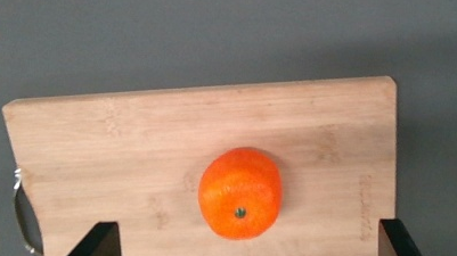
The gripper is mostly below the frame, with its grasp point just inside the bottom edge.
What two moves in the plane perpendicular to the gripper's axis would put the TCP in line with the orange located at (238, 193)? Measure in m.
0.021 m left / 0.037 m down

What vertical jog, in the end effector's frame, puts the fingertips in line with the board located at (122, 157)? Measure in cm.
2.3 cm down

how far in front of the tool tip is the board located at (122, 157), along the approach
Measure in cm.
21.9 cm

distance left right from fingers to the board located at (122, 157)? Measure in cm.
12.7 cm left

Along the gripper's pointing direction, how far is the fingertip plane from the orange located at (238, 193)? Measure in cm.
16.6 cm

